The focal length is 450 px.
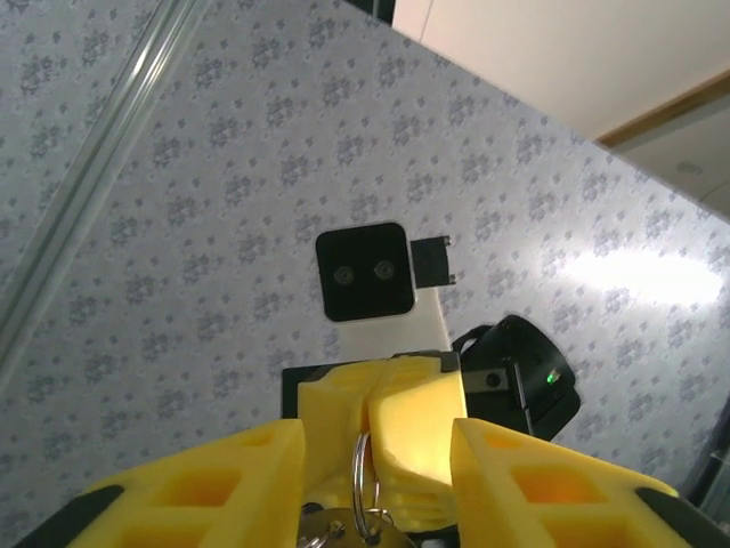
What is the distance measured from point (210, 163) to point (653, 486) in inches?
26.49

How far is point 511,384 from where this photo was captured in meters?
0.191

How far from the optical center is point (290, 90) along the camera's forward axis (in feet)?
2.131

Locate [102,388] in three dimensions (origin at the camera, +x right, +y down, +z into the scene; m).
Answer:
(-0.394, 0.167, 0.651)

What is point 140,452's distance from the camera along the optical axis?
657 mm

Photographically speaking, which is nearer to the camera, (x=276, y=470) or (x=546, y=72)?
(x=276, y=470)

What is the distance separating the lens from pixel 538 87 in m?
2.726

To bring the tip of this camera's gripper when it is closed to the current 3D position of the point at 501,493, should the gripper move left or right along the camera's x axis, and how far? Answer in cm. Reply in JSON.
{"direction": "right", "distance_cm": 1.7}

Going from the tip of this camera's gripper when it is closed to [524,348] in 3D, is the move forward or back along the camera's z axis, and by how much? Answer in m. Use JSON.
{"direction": "forward", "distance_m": 0.156}

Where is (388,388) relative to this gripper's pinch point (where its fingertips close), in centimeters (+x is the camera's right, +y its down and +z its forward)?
(0.3, -0.5, 2.7)

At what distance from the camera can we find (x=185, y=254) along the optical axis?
0.651 meters

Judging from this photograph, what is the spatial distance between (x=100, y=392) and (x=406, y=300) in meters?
0.632

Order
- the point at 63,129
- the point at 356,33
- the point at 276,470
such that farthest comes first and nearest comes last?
the point at 356,33
the point at 63,129
the point at 276,470

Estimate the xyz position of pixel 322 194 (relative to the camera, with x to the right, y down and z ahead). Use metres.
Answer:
(-0.071, -0.117, 0.657)

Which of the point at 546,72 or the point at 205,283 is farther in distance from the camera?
the point at 546,72

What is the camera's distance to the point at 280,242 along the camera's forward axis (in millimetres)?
657

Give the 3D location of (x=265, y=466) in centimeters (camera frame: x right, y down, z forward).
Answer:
(-1.7, 3.0, 7.0)

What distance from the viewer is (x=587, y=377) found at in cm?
68.5

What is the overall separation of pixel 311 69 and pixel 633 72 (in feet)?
8.132

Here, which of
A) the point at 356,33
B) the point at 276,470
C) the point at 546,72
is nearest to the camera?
the point at 276,470

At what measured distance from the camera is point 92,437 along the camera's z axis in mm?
653

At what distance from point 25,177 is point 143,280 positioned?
0.190m

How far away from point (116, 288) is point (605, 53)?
2.605 meters

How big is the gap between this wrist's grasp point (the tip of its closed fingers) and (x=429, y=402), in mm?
30

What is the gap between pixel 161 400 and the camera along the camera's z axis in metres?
0.656

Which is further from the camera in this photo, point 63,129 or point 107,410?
point 107,410

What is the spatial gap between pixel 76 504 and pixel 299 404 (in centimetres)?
7.6
